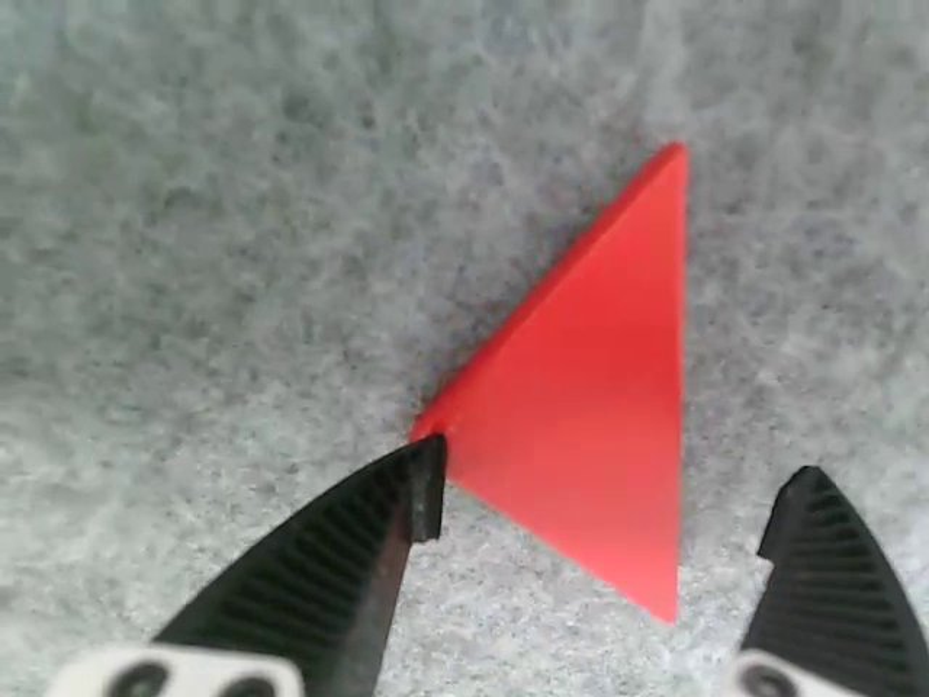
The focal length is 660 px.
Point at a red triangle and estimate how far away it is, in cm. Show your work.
Position in the image: (559, 420)
Opposite edges: (456, 378), (681, 382)
Apparent size = sqrt((681 - 456)**2 + (382 - 378)**2) = 225 px
True size ~ 4.0 cm
Depth = focal length * true size / apparent size = 660 * 4.0 / 225 = 11.7 cm
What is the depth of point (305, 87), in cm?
9.0
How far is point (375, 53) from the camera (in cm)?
8.9
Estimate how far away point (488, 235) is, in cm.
10.4
